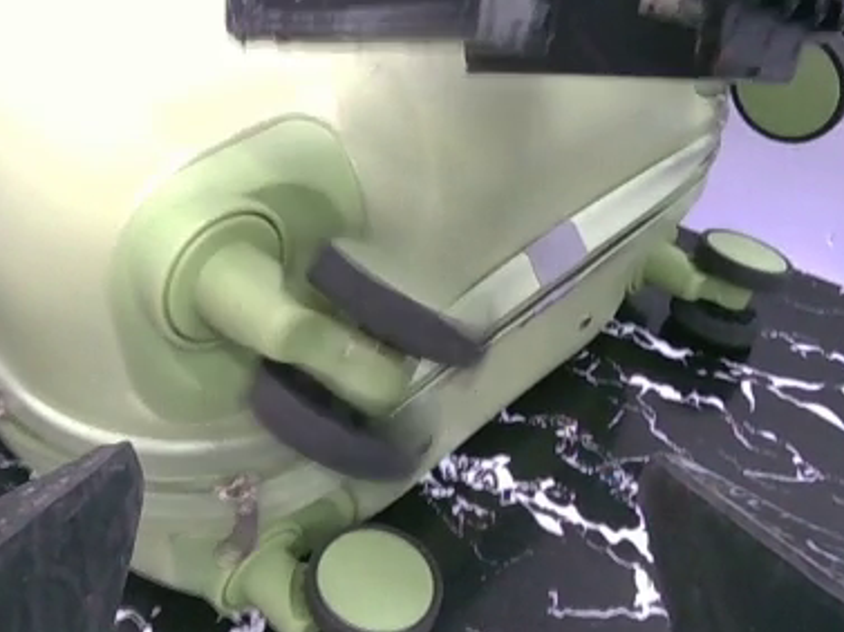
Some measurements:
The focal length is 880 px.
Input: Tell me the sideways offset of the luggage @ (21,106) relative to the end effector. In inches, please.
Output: left: 4.4
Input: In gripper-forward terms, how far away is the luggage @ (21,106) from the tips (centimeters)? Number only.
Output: 13.9
